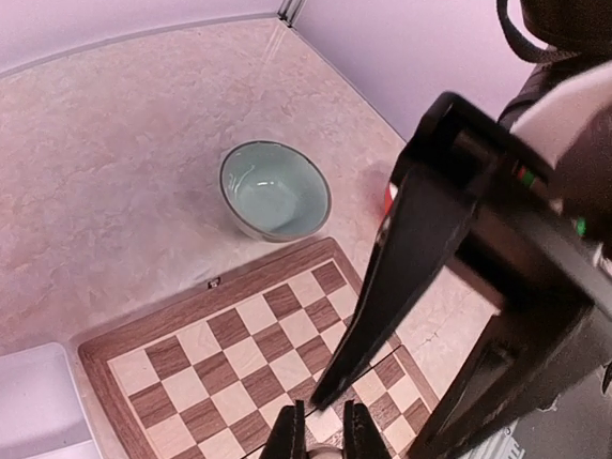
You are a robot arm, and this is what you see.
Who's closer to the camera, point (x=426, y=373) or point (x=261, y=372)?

point (x=261, y=372)

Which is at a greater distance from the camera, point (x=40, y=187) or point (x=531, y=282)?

point (x=40, y=187)

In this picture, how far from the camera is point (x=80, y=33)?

45.1 centimetres

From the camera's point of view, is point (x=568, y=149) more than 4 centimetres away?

yes

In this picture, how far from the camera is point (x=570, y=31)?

10.1 centimetres

